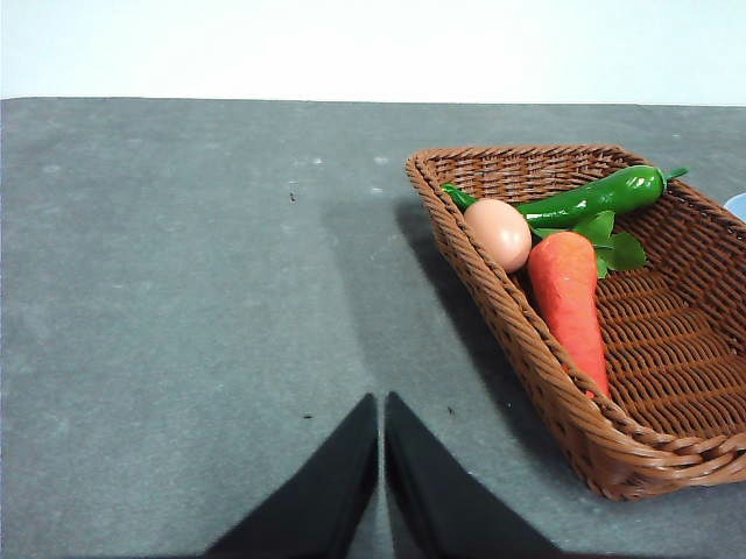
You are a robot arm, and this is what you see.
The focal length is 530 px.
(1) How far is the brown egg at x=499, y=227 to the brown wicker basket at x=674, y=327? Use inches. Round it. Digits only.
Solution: 5
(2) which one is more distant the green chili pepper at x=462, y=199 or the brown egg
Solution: green chili pepper
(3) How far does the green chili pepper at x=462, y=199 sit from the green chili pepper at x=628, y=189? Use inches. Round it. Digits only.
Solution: 5
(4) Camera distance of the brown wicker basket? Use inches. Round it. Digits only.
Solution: 13
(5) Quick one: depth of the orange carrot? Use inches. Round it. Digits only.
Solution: 12
